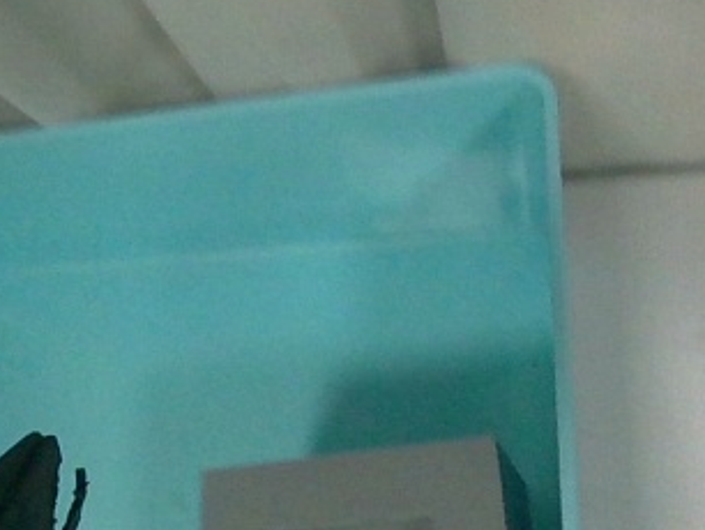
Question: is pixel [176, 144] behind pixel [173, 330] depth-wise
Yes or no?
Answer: no

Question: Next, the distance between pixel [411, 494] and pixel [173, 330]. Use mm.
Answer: 170 millimeters

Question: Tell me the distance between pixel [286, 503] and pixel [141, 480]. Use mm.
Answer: 126 millimeters

